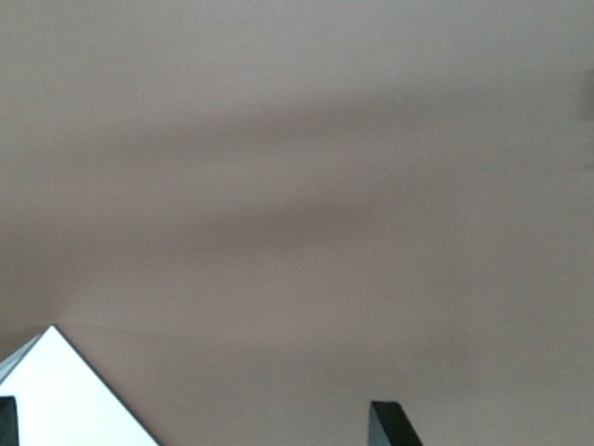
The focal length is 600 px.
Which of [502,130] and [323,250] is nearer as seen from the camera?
[502,130]

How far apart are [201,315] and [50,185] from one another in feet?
0.587

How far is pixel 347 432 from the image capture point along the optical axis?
586 mm

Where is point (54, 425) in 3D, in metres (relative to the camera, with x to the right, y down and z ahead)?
(-0.199, 0.166, 0.479)

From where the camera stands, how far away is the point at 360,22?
46.1 centimetres

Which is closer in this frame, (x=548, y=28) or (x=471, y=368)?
(x=548, y=28)

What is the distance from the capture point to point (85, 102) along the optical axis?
0.483 meters

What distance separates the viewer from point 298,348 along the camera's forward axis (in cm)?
55.6

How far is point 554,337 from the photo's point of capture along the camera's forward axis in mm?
549

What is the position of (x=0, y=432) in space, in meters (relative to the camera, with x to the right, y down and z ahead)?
(-0.069, 0.049, 0.135)

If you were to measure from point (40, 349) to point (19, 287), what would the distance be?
6.7 centimetres

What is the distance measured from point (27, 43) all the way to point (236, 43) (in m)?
0.175

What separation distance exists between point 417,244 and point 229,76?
212mm

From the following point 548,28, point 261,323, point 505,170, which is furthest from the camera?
point 261,323

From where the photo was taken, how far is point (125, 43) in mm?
467

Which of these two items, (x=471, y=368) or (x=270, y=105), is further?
(x=471, y=368)

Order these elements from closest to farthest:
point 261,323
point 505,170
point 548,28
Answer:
1. point 548,28
2. point 505,170
3. point 261,323

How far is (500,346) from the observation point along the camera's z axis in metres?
0.553

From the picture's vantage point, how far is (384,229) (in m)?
0.517

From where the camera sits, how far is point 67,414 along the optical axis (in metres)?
0.499

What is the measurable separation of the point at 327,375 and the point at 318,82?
0.883 ft

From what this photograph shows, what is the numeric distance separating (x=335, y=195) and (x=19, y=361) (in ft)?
0.992

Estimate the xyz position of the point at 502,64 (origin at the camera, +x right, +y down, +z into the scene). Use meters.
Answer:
(0.157, -0.123, 0.472)
